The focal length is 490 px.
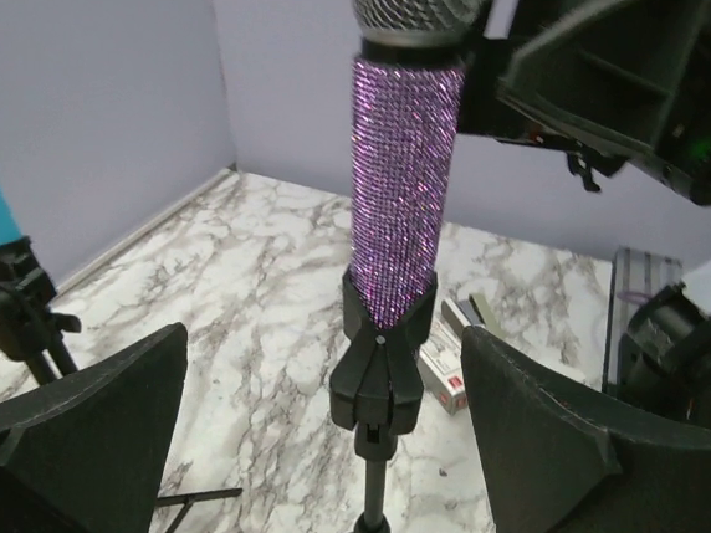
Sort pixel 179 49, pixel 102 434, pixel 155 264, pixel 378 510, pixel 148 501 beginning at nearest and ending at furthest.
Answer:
1. pixel 102 434
2. pixel 148 501
3. pixel 378 510
4. pixel 155 264
5. pixel 179 49

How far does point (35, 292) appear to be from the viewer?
0.244m

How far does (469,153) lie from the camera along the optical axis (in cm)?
80.2

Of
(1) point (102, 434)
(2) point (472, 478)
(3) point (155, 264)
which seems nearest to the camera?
(1) point (102, 434)

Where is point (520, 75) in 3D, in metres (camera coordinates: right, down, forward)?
(0.052, -0.060, 0.154)

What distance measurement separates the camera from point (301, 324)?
0.650m

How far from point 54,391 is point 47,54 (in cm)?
68.4

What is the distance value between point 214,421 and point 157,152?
19.95 inches

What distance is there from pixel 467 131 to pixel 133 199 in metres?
0.694

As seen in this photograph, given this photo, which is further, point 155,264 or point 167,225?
point 167,225

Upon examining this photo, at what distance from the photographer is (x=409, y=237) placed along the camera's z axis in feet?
0.654

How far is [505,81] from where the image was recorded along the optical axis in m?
0.154

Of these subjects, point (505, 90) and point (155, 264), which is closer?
point (505, 90)

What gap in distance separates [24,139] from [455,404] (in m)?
0.624

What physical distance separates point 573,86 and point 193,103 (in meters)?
0.828

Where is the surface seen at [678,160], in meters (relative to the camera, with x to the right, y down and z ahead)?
(0.191, -0.062, 0.290)

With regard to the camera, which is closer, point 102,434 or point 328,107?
point 102,434

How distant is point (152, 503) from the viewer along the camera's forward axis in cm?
11.9

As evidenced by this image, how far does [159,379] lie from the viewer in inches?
4.87

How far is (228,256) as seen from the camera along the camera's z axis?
0.766 metres

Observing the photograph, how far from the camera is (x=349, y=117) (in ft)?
2.826

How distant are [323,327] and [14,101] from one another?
1.561 feet

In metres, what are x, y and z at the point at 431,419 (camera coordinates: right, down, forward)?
(0.085, 0.170, 0.538)
